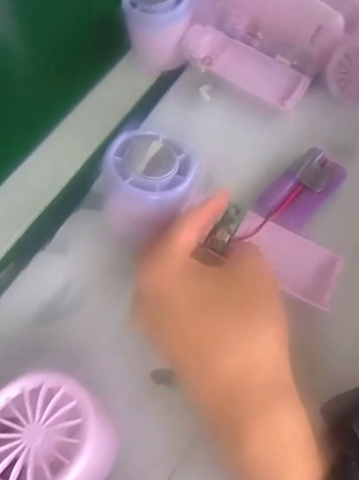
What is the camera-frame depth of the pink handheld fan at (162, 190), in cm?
28.6
